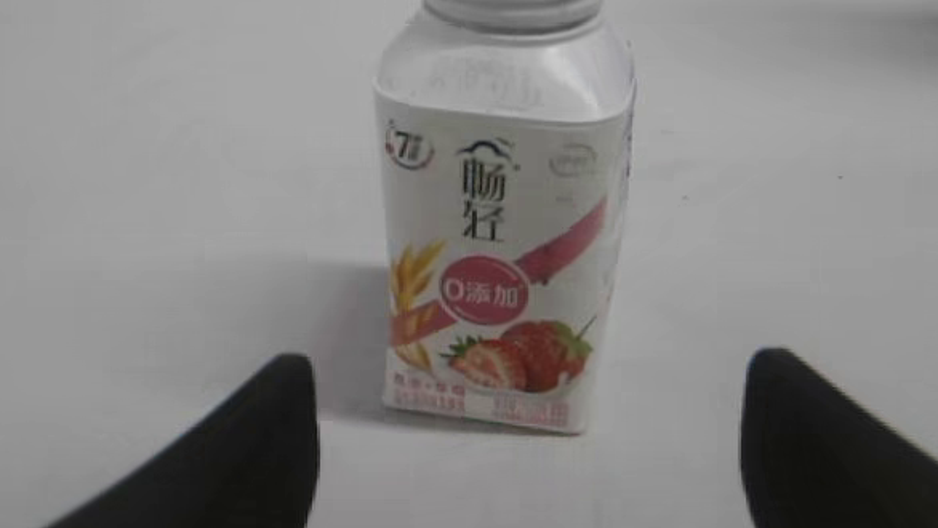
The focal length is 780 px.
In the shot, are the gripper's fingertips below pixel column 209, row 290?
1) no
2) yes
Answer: 2) yes
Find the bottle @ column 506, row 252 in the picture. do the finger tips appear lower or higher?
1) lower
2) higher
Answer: 1) lower
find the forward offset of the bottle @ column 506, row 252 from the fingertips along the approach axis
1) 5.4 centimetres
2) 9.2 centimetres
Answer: 1) 5.4 centimetres
